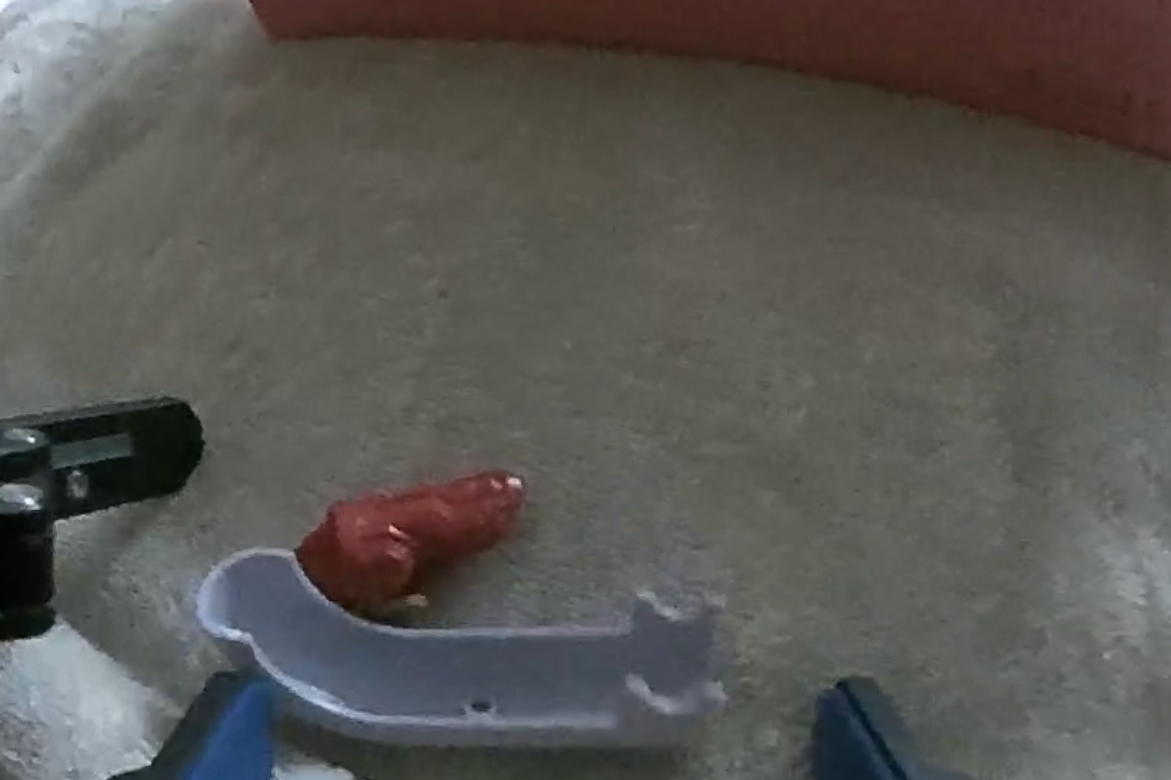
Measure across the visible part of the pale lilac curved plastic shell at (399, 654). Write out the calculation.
Real span ≈ 7.6 cm
Edge pixels: (206, 631), (728, 695)
Span in pixels = √((728 − 206)² + (695 − 631)²) = 526 px
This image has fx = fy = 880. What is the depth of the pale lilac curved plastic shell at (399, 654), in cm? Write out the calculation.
Distance = focal length × real span / span in pixels = 880 × 7.6 / 526 = 12.7 cm
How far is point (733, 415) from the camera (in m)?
0.148
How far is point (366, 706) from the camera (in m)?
0.126
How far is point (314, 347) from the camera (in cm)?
17.6
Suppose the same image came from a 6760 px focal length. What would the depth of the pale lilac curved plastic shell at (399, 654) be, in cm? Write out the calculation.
Distance = focal length × real span / span in pixels = 6760 × 7.6 / 526 = 97.7 cm
